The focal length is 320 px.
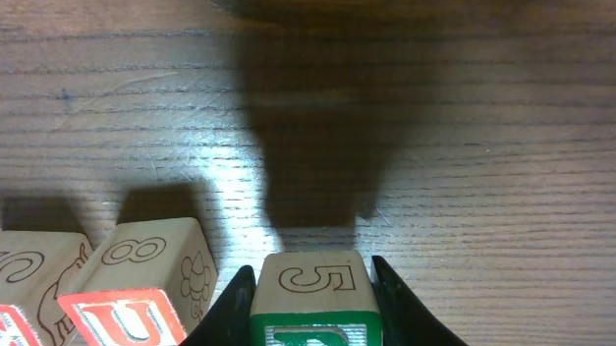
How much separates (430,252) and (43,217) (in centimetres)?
13.6

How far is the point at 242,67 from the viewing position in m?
0.084

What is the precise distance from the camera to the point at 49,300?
0.094 metres

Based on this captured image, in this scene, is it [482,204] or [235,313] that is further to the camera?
[482,204]

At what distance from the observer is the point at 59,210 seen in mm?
106

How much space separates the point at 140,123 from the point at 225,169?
0.028 metres

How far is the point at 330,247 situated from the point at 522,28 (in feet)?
0.276

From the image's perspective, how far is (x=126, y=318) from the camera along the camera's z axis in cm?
8.6

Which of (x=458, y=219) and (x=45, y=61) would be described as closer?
(x=45, y=61)

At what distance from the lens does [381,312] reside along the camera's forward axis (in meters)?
0.074

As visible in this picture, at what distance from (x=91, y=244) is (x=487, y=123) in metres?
0.136

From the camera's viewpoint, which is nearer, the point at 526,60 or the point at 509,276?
the point at 526,60

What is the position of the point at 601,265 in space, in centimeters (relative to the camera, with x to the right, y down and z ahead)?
(10.7, 3.4, 11.7)

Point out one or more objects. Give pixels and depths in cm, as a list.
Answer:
- green-faced cube (311,302): 7.6 cm

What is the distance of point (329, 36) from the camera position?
0.263 ft

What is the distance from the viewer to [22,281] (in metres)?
0.091

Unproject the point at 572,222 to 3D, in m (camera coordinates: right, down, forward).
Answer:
(0.089, 0.017, 0.108)

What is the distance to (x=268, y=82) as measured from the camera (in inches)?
3.37
